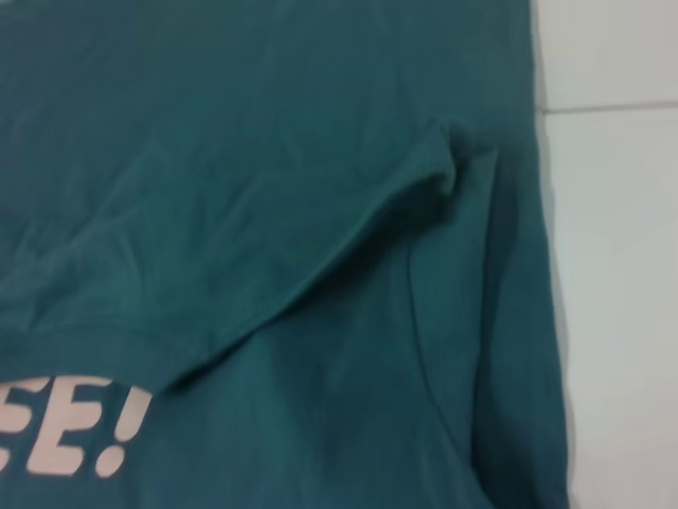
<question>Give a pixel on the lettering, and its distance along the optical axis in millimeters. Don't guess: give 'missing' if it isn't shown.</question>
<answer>(74, 425), 288mm</answer>
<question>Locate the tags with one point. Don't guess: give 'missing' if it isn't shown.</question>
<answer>missing</answer>
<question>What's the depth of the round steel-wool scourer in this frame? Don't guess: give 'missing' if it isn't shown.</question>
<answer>missing</answer>
